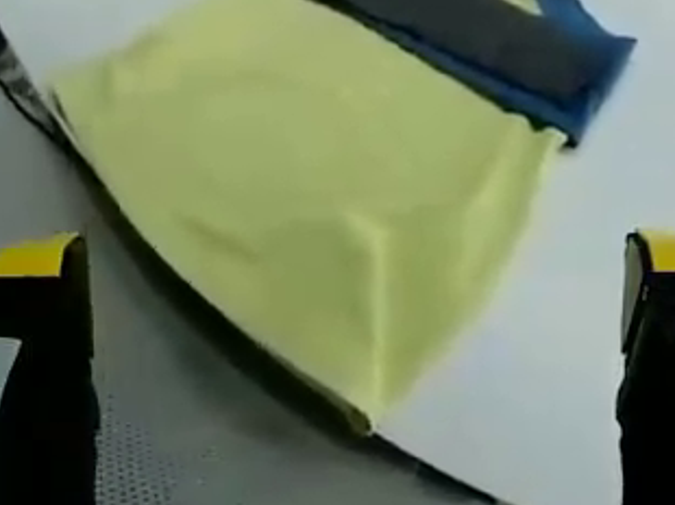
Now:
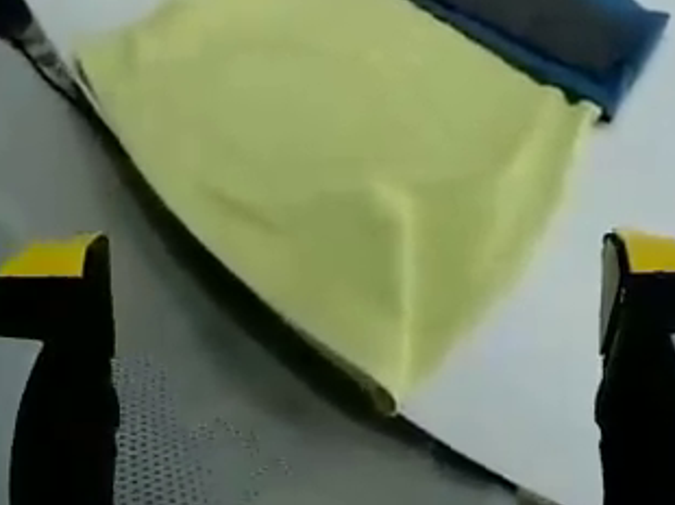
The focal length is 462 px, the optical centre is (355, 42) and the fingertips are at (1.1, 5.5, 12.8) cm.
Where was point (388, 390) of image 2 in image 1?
[363, 412]
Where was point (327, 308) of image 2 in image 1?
[302, 335]
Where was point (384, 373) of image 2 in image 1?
[358, 397]
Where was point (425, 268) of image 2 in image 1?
[396, 296]
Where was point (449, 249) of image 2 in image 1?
[419, 277]
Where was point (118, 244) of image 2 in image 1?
[97, 270]
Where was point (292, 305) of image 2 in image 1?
[268, 333]
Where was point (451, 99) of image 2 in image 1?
[419, 129]
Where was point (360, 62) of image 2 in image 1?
[330, 94]
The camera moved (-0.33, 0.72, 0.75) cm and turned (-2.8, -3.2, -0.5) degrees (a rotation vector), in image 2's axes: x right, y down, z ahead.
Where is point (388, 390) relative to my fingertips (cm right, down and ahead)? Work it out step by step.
Same point in image 1: (363, 412)
Lens distortion: too large to triangulate
Depth by eye ≈ 17.0 cm
Right of the camera ≈ 1.5 cm
Down from the camera ≈ 16.2 cm
Offset = (right, down, depth) - fingertips = (1.5, 16.2, 17.0) - (1.1, 5.5, 12.8) = (0.4, 10.7, 4.2) cm
Between the fingers? no
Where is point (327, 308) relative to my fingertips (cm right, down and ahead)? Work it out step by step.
Same point in image 1: (302, 335)
Lens distortion: too large to triangulate
Depth by eye ≈ 20.6 cm
Right of the camera ≈ -1.4 cm
Down from the camera ≈ 13.4 cm
Offset = (right, down, depth) - fingertips = (-1.4, 13.4, 20.6) - (1.1, 5.5, 12.8) = (-2.5, 7.9, 7.8) cm
Between the fingers? no
